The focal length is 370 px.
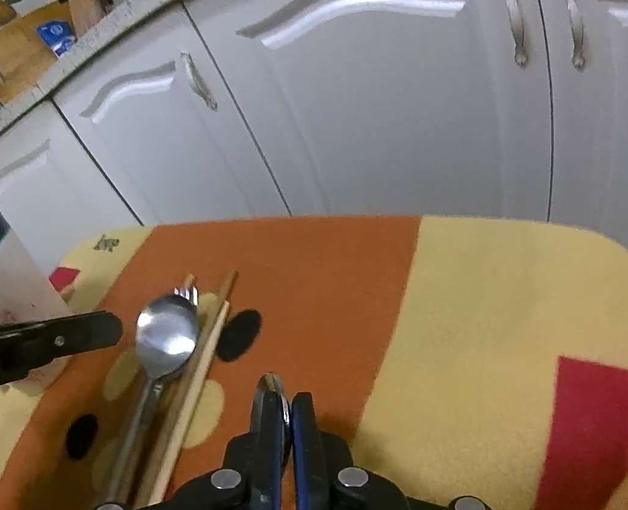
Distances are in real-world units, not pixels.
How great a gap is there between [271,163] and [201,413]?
0.499 m

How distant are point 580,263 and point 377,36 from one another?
1.169 ft

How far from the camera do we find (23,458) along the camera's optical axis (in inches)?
7.40

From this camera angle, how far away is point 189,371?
0.658 ft

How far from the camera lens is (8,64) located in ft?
2.309

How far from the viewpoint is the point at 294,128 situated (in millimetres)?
545

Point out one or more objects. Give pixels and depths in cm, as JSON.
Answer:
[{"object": "spoon", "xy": [166, 335], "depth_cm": 20.9}, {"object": "cloth", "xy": [486, 316], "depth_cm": 17.0}, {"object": "cutting board", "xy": [22, 49], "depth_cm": 72.8}]

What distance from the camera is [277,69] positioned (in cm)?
47.8

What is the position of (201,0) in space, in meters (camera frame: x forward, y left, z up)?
(0.416, 0.142, 0.363)

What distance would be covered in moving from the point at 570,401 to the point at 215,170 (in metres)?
0.660

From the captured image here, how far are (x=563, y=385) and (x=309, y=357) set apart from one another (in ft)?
0.415

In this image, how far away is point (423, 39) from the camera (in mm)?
378

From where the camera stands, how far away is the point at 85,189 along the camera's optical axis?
755mm

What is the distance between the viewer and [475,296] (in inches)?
7.12

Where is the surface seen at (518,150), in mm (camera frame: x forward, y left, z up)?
(427, -269, 145)

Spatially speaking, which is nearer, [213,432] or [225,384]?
[213,432]

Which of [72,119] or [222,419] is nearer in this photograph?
[222,419]

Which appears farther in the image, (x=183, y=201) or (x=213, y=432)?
(x=183, y=201)
